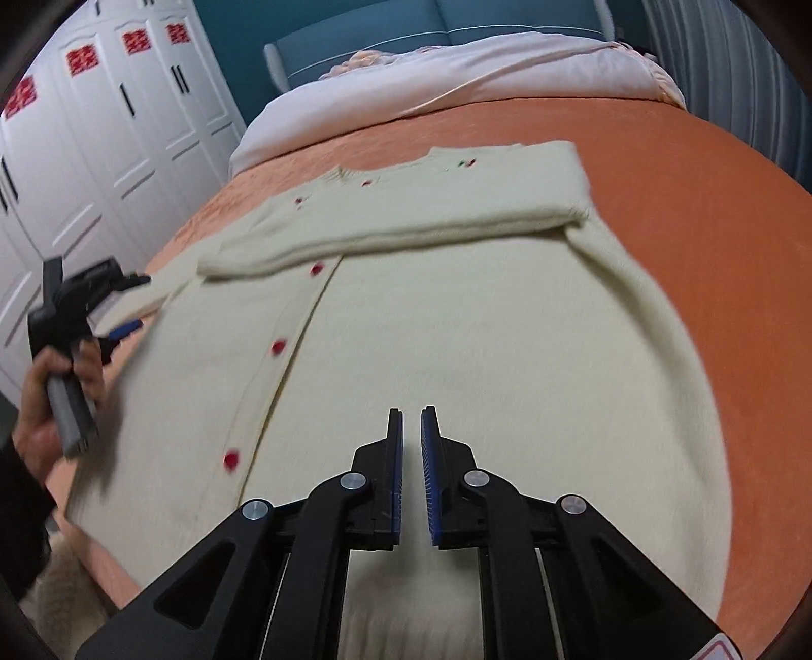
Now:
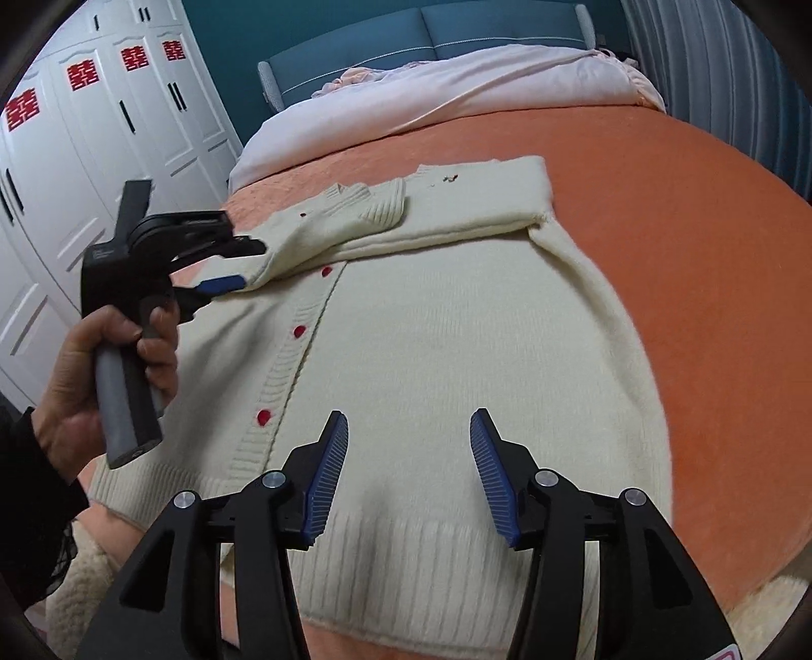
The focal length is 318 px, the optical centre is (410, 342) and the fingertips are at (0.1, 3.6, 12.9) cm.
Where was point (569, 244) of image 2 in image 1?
[614, 248]
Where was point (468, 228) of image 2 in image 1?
[491, 223]
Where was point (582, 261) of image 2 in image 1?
[630, 269]
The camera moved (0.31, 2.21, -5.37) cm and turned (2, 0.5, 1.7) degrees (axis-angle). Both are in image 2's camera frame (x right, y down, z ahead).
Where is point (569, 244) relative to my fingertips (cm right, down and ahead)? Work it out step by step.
In image 1: (614, 248)
Lens distortion: too large to triangulate
Depth ≈ 23.7 cm
Right of the camera ≈ 13.6 cm
Down from the camera ≈ -8.4 cm
From the fingertips = (right, down, depth) - fingertips = (13.6, -8.4, 23.7) - (0.1, 3.6, 12.9) = (13.5, -12.0, 10.8) cm
Between the fingers? no
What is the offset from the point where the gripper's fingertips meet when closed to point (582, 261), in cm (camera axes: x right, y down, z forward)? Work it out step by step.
In image 1: (630, 269)
Lens distortion: too large to triangulate
Depth ≈ 21.8 cm
Right of the camera ≈ 13.6 cm
Down from the camera ≈ -6.4 cm
From the fingertips = (right, down, depth) - fingertips = (13.6, -6.4, 21.8) - (0.1, 3.6, 12.9) = (13.5, -10.0, 8.9) cm
Between the fingers? no
